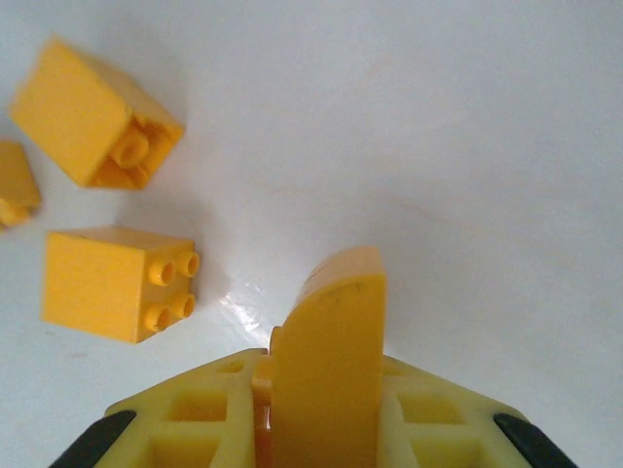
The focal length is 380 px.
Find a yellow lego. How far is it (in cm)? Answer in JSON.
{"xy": [88, 114], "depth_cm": 12.0}
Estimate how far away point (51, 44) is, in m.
0.121
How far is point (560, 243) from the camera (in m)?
0.122
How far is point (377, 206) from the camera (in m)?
0.134
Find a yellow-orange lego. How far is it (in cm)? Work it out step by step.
Pixel: (20, 199)
Edge pixels: (20, 144), (20, 222)
Size in the image = 222 - 144 = 78 px
Actual size ≈ 3.4 cm
Distance from the camera = focal length × actual size / size in the image = 380 × 3.4 / 78 = 16.6 cm
